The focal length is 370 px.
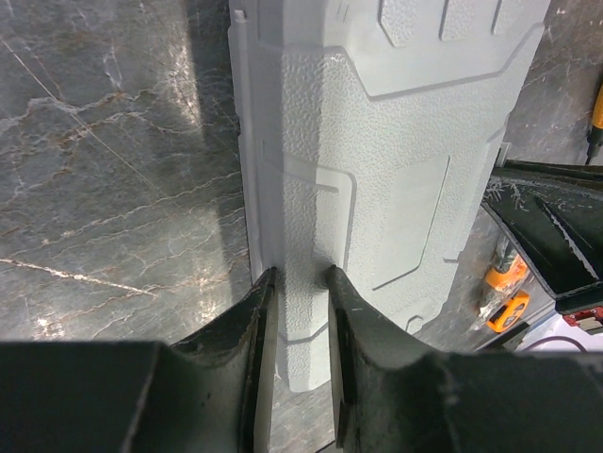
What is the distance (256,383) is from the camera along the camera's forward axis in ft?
0.255

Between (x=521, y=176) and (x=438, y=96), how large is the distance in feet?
0.290

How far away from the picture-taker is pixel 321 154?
0.113 meters

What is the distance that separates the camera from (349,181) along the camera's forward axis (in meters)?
0.125

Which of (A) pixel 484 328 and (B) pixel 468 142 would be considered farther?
(A) pixel 484 328

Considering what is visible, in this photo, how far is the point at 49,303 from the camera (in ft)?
0.464

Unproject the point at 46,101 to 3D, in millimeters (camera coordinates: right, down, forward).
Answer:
(-77, -37, 108)

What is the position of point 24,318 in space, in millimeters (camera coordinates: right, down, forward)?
(-108, 35, 139)

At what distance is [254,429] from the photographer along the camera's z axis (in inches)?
2.94

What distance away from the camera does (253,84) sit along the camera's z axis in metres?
0.110

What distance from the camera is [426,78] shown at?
12.0 centimetres

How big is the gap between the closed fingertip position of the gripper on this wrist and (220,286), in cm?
5.7

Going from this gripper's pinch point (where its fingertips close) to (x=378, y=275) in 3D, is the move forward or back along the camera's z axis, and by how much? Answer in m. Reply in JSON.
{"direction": "forward", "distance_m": 0.020}

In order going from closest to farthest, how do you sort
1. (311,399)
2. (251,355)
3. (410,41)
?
1. (251,355)
2. (410,41)
3. (311,399)

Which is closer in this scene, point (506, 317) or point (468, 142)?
point (468, 142)

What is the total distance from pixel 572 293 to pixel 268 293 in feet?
0.551

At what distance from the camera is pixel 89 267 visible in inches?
5.62

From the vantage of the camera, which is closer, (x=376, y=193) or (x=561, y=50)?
(x=376, y=193)

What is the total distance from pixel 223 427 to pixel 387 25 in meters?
0.104

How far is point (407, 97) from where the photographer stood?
12.0cm

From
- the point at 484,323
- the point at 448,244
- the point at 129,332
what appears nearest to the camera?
the point at 129,332

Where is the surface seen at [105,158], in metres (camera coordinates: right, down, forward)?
(-0.069, -0.024, 0.125)

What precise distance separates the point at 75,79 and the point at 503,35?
0.142 m

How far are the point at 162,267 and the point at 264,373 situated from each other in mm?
90

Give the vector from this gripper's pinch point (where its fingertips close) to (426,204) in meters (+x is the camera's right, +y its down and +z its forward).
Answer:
(0.054, -0.030, 0.011)

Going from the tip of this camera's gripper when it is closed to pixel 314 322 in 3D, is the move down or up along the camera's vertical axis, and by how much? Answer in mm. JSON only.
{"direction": "down", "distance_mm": 21}

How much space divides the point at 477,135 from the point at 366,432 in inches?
5.18
